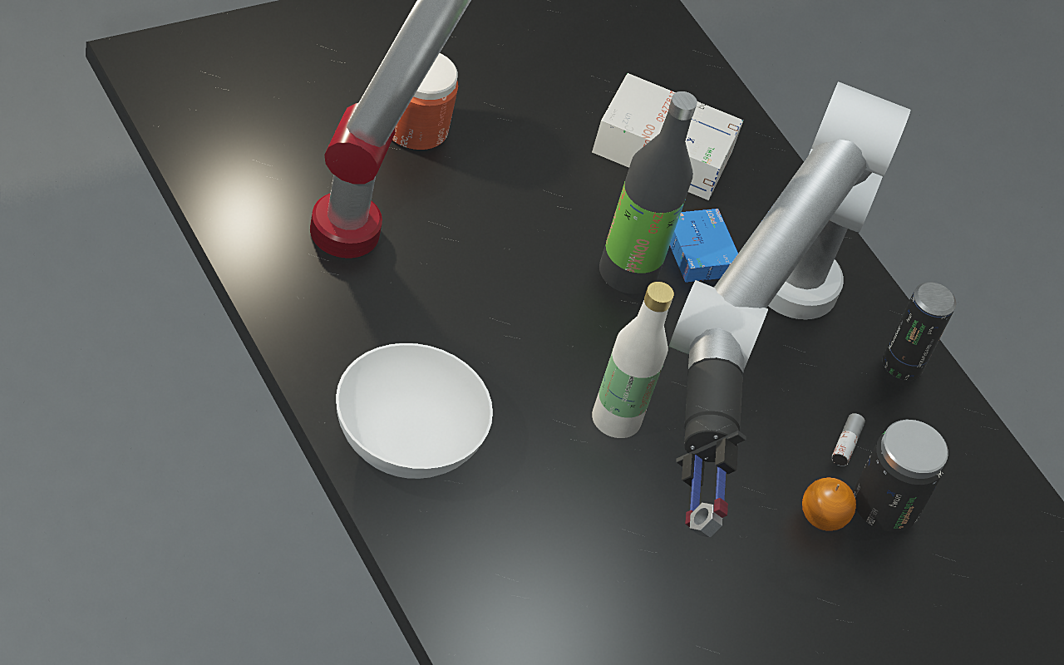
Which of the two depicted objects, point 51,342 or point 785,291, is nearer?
point 785,291

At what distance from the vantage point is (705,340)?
2532 millimetres

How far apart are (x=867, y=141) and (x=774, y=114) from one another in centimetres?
167.7

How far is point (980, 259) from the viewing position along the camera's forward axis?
4079mm

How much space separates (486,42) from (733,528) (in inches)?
32.23

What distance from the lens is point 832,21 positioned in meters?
4.436

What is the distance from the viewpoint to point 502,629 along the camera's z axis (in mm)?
2408

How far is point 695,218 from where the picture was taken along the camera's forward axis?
9.256 feet

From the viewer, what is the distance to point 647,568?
8.182ft

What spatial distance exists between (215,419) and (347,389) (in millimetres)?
1056

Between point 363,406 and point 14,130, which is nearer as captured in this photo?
point 363,406

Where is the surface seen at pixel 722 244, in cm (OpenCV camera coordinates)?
(24.1, -11.1, 280.0)

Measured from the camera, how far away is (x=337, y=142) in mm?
2570

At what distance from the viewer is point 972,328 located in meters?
3.963

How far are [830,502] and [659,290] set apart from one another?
0.324 metres

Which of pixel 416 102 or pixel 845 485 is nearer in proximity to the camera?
pixel 845 485

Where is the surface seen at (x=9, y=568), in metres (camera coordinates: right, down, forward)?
(-0.776, 0.351, 3.287)
